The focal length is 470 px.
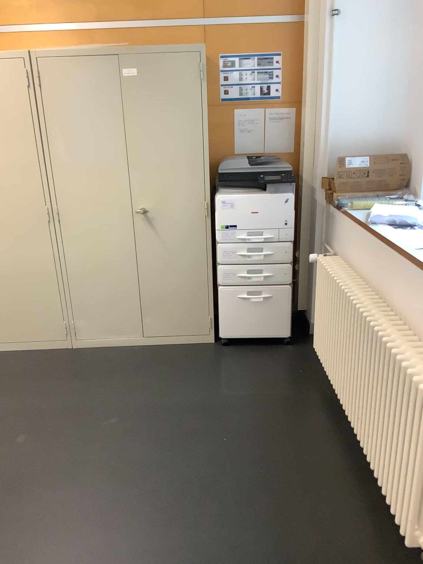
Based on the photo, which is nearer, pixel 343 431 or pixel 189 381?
pixel 343 431

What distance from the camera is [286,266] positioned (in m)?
3.05

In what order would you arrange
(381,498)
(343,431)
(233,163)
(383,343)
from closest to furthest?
(383,343)
(381,498)
(343,431)
(233,163)

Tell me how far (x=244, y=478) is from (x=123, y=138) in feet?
6.60

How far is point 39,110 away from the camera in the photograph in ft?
9.14

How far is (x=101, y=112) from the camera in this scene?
9.18 feet

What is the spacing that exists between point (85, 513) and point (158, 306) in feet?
5.02

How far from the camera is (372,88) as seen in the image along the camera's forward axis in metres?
2.87

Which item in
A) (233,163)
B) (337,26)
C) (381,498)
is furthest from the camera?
(233,163)

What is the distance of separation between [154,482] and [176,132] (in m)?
1.94

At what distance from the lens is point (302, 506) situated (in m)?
1.88

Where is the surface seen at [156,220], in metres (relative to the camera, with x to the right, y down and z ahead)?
(-0.35, -0.36, 3.02)

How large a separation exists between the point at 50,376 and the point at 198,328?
39.9 inches

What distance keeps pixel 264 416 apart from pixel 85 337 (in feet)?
4.74

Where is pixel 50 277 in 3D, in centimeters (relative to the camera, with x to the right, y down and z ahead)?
(-107, 1, 313)

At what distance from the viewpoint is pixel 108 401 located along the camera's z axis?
104 inches

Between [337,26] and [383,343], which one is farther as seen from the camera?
[337,26]

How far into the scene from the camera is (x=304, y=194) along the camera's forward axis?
3193 mm

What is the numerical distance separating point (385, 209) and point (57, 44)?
2366 mm

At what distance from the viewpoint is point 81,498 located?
1.97 m

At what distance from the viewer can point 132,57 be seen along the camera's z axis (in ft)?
8.87

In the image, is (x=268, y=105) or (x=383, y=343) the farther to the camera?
(x=268, y=105)

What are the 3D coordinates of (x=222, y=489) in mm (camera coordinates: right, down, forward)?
(51, 903, 1984)
